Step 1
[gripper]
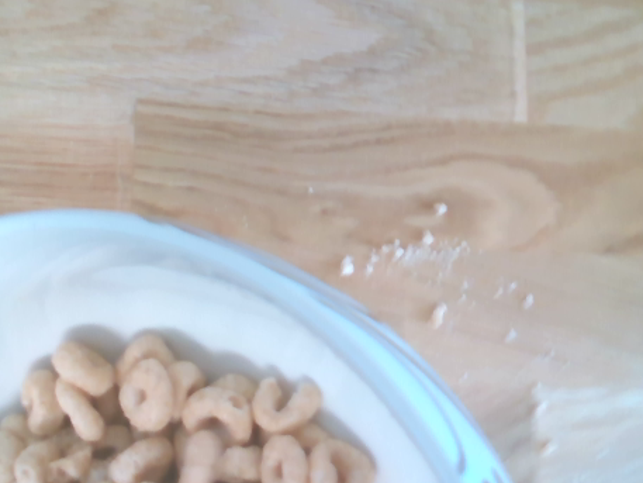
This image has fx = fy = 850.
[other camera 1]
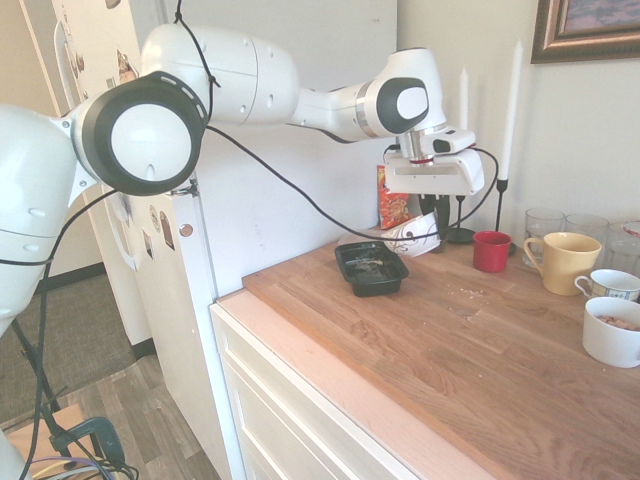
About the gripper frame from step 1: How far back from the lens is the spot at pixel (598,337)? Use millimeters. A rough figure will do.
about 322 millimeters
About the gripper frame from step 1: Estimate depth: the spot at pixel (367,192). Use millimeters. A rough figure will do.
about 312 millimeters
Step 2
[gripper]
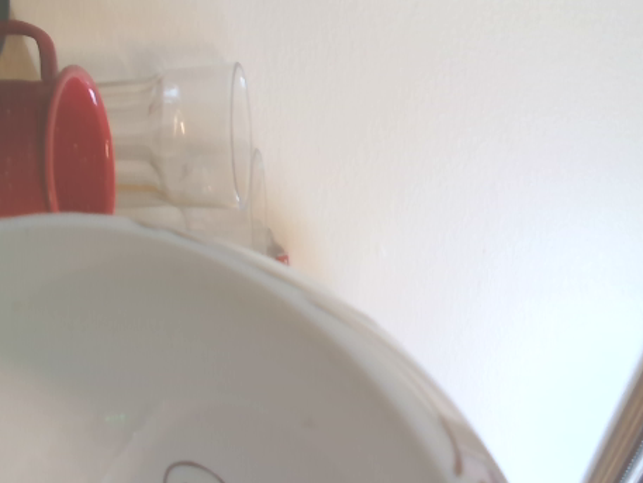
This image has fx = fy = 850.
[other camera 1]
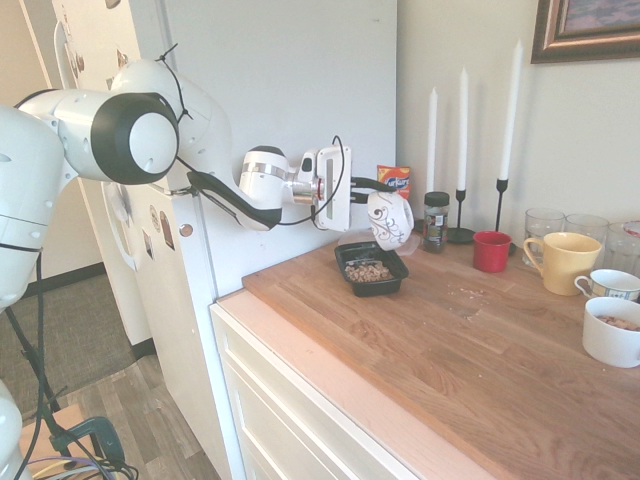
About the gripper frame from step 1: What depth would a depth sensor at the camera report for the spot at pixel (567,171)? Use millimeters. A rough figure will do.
about 330 millimeters
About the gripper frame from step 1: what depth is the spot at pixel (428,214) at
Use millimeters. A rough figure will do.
about 315 millimeters
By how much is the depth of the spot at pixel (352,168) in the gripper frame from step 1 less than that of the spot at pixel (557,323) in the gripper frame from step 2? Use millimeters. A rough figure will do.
421 millimeters
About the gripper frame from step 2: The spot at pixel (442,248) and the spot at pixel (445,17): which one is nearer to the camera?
the spot at pixel (445,17)
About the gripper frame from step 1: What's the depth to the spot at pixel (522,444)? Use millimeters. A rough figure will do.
about 309 millimeters
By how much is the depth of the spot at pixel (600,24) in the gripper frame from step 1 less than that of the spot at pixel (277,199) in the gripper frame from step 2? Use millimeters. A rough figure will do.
292 millimeters
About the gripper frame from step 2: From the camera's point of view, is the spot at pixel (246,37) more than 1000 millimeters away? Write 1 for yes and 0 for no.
0
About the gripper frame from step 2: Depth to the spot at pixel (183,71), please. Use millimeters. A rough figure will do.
about 479 millimeters
